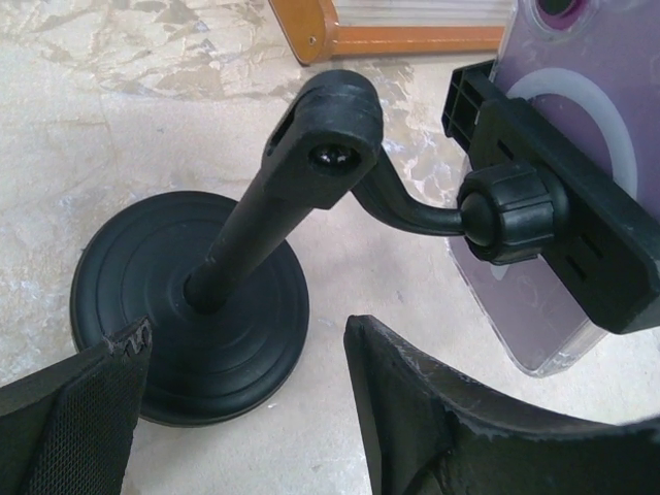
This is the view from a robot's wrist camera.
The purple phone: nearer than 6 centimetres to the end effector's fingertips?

No

